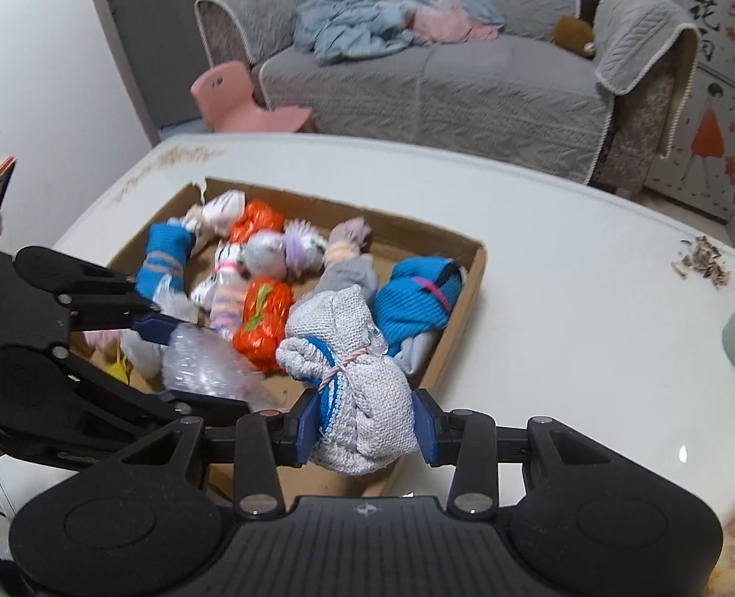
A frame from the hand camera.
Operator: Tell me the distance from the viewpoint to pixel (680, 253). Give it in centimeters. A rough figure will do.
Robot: Estimated at 28 centimeters.
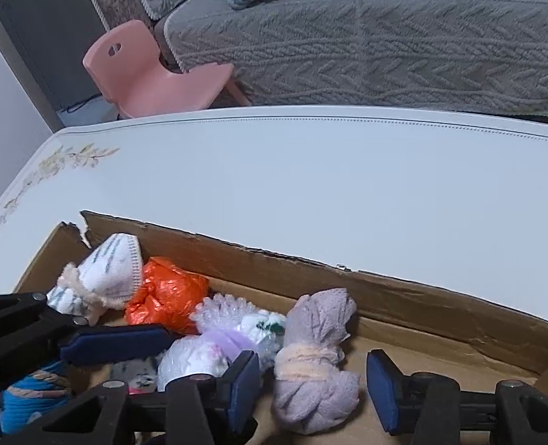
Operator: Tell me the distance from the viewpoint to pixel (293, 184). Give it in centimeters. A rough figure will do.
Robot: Estimated at 30 centimeters.
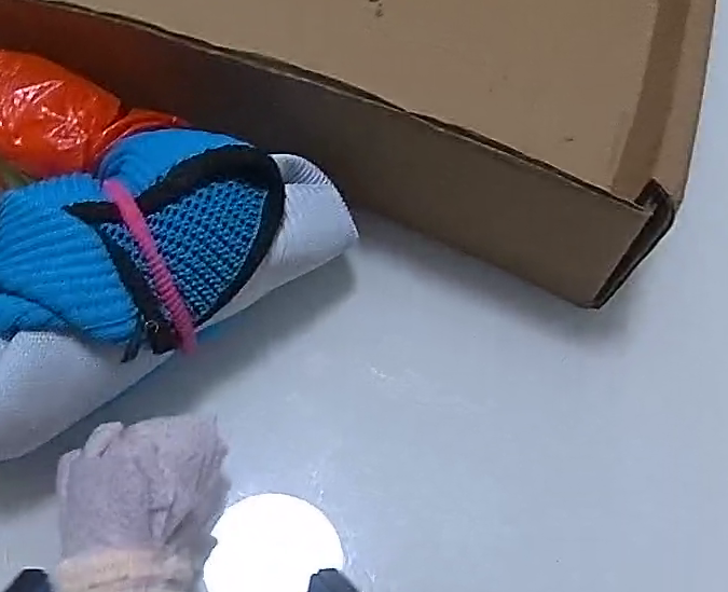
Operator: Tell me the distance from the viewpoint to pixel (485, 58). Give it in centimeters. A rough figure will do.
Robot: Estimated at 24 centimeters.
